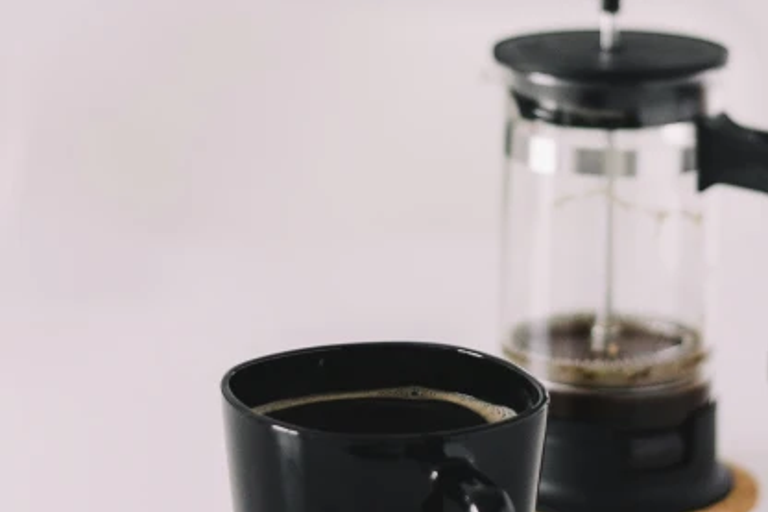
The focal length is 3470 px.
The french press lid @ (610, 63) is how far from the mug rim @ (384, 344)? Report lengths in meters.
about 0.158 m
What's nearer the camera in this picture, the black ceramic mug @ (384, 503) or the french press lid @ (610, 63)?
the black ceramic mug
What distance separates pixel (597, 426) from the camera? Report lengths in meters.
about 1.174 m
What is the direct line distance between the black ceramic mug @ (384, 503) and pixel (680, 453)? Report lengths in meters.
about 0.226 m
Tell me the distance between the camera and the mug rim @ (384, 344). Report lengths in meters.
about 1.055 m
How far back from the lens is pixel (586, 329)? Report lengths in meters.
about 1.224 m
